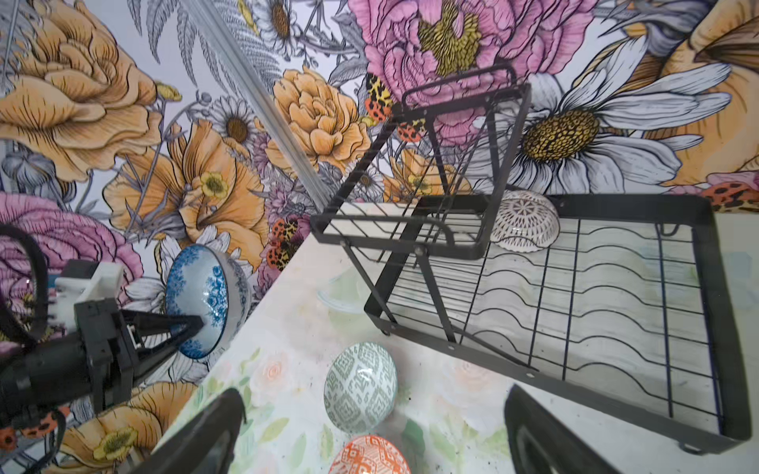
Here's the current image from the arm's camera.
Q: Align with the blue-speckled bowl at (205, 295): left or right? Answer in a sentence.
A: Relative to my fingers, the blue-speckled bowl at (205, 295) is on my left.
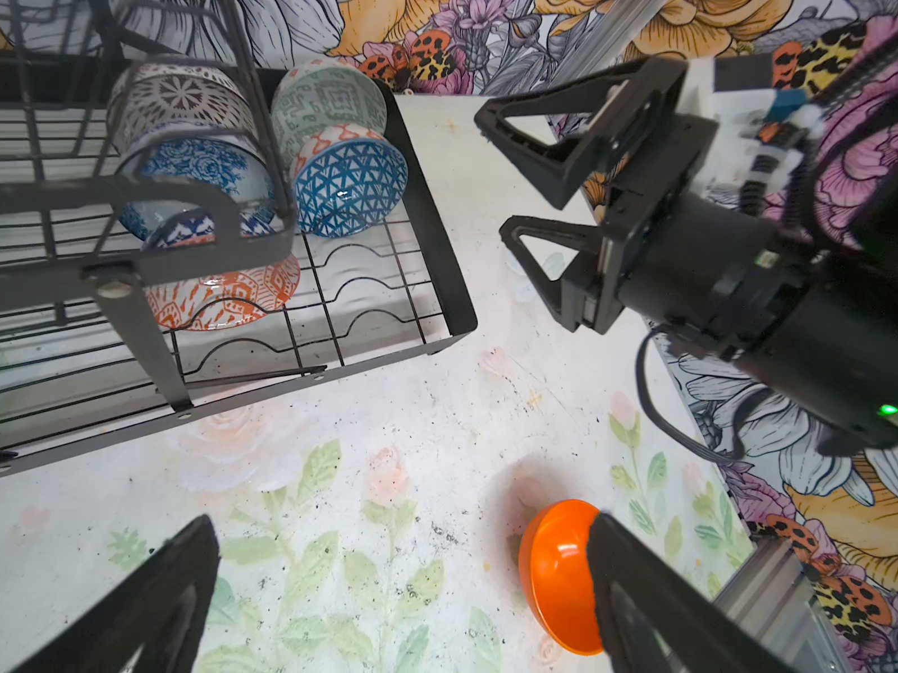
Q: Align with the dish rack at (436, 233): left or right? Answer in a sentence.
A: Relative to my fingers, the dish rack at (436, 233) is on my right.
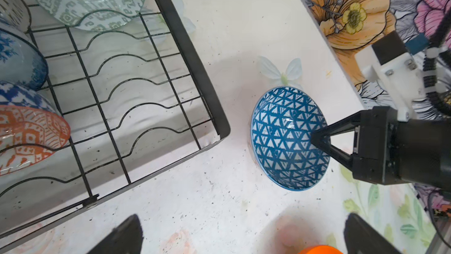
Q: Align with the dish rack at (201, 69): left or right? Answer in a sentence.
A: Relative to my fingers, the dish rack at (201, 69) is on my left.
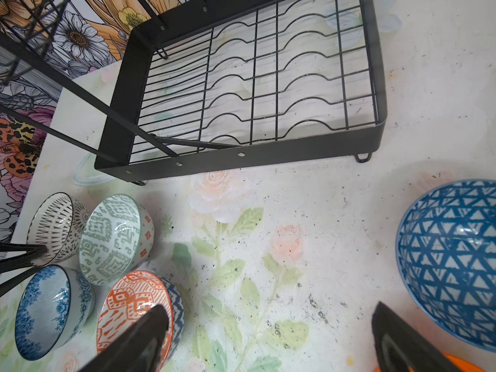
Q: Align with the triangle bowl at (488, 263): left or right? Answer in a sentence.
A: Relative to my fingers, the triangle bowl at (488, 263) is on my right.
